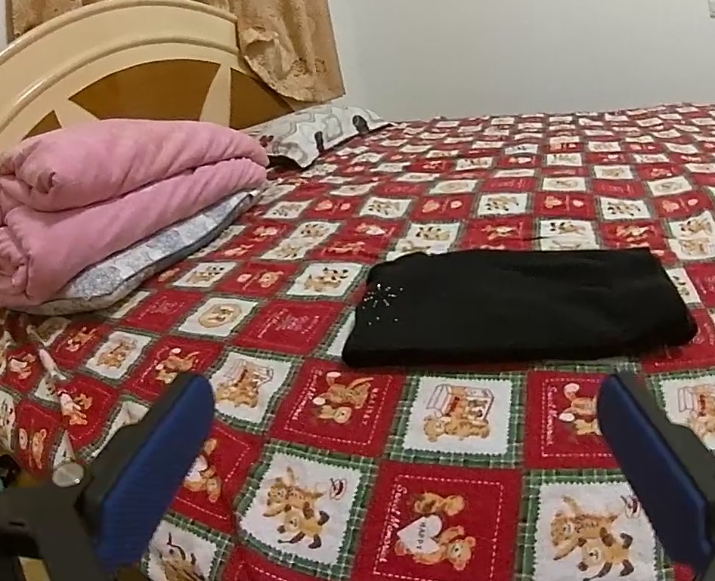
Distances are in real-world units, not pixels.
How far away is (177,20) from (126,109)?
0.332 meters

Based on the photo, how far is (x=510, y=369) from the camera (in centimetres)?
35.6

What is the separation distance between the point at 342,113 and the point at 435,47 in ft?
3.799

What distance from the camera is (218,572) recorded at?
0.267 m

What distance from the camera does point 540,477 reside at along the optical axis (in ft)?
0.877

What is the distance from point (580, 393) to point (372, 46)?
7.795ft

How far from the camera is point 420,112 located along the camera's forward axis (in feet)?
7.696

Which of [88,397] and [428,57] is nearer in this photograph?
[88,397]

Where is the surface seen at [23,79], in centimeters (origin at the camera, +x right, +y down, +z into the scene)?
(-72.1, -41.0, 71.0)

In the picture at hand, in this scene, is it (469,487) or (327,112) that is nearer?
(469,487)

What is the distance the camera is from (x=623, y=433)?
0.091 metres

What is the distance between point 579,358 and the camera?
0.344 meters

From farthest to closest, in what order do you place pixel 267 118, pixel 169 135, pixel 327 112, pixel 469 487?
pixel 267 118, pixel 327 112, pixel 169 135, pixel 469 487

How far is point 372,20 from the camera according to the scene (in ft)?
7.123

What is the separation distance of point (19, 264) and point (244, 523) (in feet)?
1.529

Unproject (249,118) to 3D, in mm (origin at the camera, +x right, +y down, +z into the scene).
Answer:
(-371, -565, 1450)

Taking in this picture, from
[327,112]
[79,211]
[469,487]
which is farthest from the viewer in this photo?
[327,112]

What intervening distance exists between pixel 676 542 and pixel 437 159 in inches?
39.24

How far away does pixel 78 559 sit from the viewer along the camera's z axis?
2.09 inches

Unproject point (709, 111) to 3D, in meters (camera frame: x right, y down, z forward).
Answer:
(1.162, -0.571, 1.121)

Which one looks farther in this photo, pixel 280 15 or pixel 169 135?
pixel 280 15

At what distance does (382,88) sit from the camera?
92.21 inches

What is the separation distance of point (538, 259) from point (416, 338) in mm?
156
